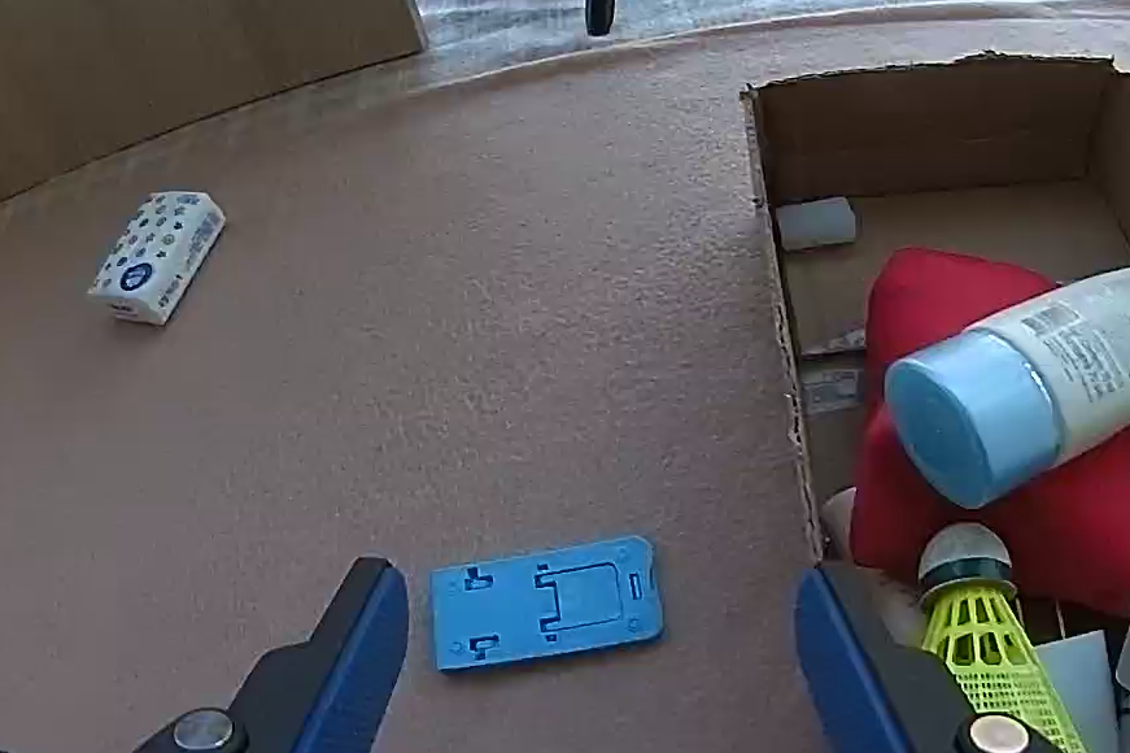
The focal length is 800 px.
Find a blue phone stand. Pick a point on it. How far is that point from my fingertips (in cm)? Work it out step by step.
Where the fingertips would meet: pixel (606, 589), depth ≈ 12.9 cm
Blue phone stand: pixel (548, 616), depth ≈ 24.8 cm
Ahead = object depth - fingertip depth = 24.8 - 12.9 = 11.9 cm
Right of the fingertips ≈ -1.8 cm
Down from the fingertips ≈ 4.3 cm
Distance = √(ahead² + right² + down²) = √(11.9² + (-1.8)² + 4.3²) = 12.8 cm
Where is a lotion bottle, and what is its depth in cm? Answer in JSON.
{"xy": [1047, 377], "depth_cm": 17.5}
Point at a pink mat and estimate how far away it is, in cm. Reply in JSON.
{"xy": [463, 274], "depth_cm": 34.2}
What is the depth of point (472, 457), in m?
0.292
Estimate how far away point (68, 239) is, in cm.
44.6
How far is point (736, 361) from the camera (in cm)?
29.1
